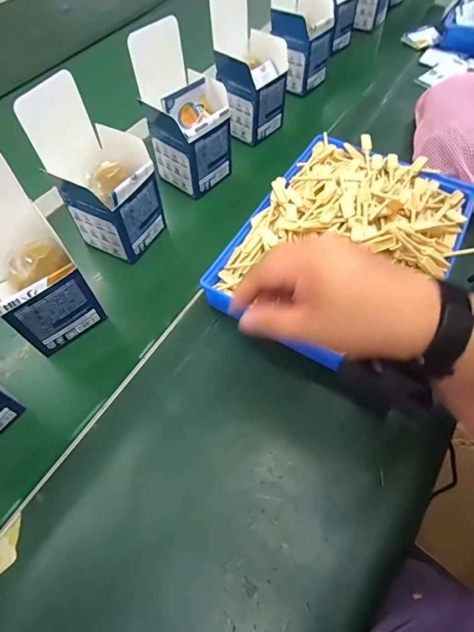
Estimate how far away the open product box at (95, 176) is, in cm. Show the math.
Endpoints: (47, 77), (147, 248)
Real span ≈ 22.9 cm
Span in pixels = √((147 - 47)² + (248 - 77)²) = 198 px
Focal length ≈ 370 px
Distance = focal length · real span / span in pixels = 370 · 22.9 / 198 = 42.8 cm
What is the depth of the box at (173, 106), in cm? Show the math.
Endpoints: (160, 19), (207, 192)
Real span ≈ 24.1 cm
Span in pixels = √((207 - 160)² + (192 - 19)²) = 179 px
Distance = focal length · real span / span in pixels = 370 · 24.1 / 179 = 49.8 cm
